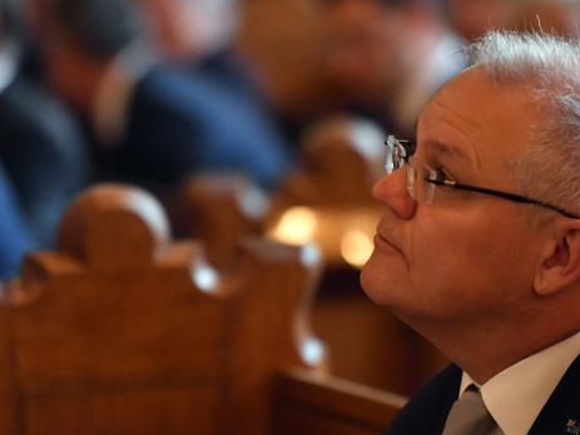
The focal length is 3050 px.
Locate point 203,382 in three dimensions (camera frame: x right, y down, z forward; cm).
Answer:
(-14, 26, 478)

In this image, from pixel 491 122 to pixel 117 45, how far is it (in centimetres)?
798

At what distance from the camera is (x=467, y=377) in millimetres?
3590

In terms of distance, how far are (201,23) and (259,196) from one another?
649 centimetres

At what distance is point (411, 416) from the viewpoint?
3.75 metres

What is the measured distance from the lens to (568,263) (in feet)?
11.0

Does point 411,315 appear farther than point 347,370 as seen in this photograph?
No

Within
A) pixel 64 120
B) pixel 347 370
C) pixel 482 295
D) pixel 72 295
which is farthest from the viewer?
pixel 64 120

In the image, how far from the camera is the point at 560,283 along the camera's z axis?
3.37 metres

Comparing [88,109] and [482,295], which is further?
[88,109]

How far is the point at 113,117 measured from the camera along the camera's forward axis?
11.6 meters

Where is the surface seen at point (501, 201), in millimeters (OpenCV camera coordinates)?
(235, -18, 3388)

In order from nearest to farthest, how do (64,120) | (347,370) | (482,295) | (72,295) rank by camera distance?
(482,295) → (72,295) → (347,370) → (64,120)

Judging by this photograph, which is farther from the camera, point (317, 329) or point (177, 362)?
point (317, 329)

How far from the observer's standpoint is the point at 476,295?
135 inches

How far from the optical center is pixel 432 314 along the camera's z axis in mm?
3457

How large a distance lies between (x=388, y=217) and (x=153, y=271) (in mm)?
1194

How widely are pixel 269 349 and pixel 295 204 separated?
2893 mm

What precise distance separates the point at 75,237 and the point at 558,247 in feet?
4.79

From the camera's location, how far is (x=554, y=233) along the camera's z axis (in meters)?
3.37

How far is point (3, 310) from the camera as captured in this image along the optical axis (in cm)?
457

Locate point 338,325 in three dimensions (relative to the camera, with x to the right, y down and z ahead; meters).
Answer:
(0.12, 0.27, 7.69)

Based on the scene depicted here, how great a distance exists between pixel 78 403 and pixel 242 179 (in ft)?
11.5
